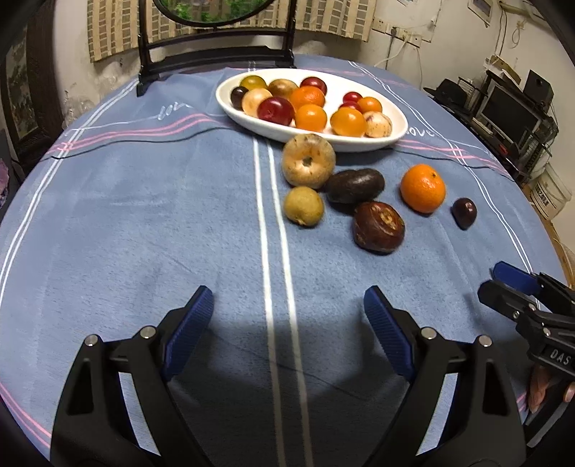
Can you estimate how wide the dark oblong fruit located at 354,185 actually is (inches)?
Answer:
My estimate is 1.0 inches.
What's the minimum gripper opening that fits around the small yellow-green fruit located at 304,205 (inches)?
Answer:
Close to 1.2 inches.
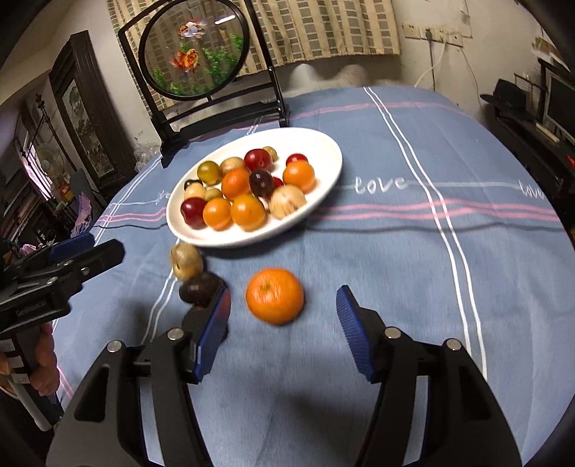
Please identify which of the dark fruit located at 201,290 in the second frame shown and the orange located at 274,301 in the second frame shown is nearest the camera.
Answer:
The nearer one is the orange.
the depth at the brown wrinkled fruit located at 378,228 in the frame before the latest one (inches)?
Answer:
Around 5.5 inches.
